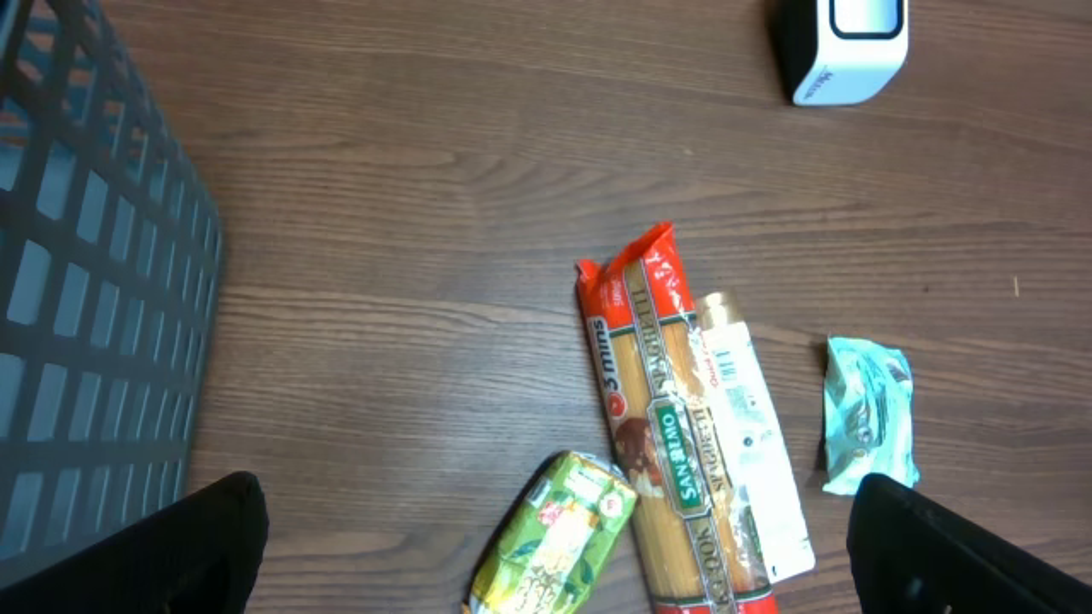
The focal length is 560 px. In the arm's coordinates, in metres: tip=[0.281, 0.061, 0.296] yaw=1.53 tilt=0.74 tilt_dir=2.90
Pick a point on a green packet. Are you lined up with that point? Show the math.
Green packet: pixel (548, 556)
Where the gripper would land if lowered vertically: (465, 467)
Gap right in the picture ~ 0.054 m
Gap up in the picture ~ -0.054 m
Picture right, in the arm's axes = (cos(yaw), sin(yaw)) = (cos(1.53), sin(1.53)) = (0.041, 0.999)
Picture up, in the arm's axes = (-sin(yaw), cos(yaw)) = (-0.999, 0.041)
Move = gap right * picture right + gap up * picture up = 0.054 * (0.041, 0.999) + (-0.054) * (-0.999, 0.041) = (0.056, 0.052) m
Target = tip + move = (0.281, 0.061) + (0.056, 0.052) = (0.337, 0.113) m
Distance to move = sqrt(0.056**2 + 0.052**2) = 0.076 m
Lined up (within 0.02 m)? 0.076 >= 0.02, so no
